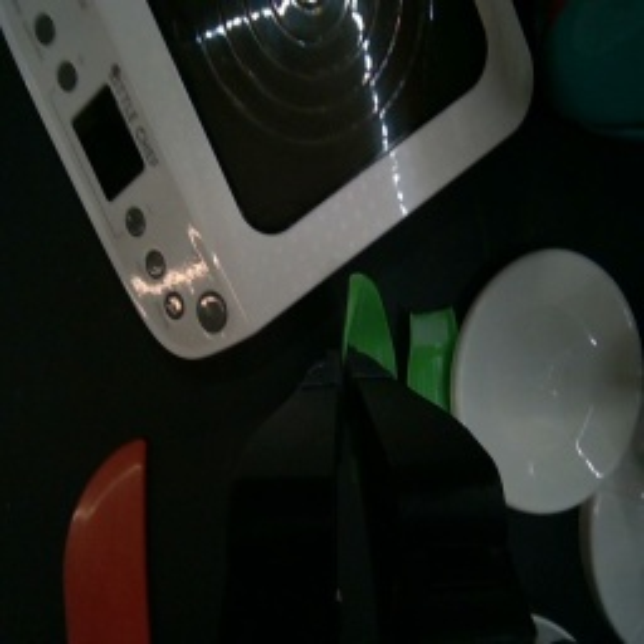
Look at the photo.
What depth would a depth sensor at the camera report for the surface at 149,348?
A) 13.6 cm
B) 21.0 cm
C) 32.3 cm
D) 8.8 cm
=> B
